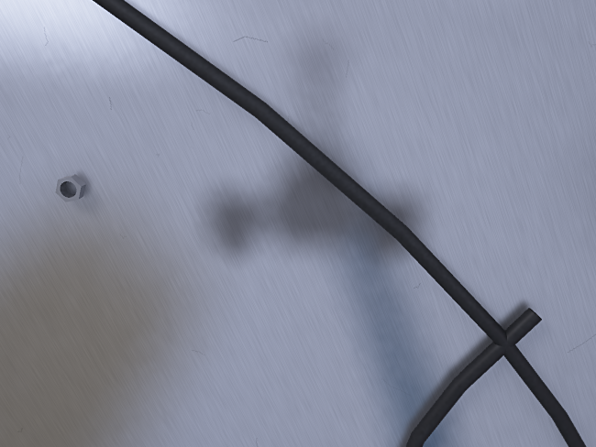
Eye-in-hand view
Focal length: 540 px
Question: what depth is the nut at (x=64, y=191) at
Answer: Its depth is about 22.2 cm.

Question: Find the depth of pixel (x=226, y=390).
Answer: The depth is 24.9 cm.

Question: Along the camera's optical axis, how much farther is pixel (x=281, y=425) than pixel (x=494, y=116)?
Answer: Around 4.4 cm, I think.

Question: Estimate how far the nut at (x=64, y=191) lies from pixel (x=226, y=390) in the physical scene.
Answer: roughly 11.3 cm

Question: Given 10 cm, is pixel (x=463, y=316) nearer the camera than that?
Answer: No

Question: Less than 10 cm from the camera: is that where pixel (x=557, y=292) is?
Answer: No

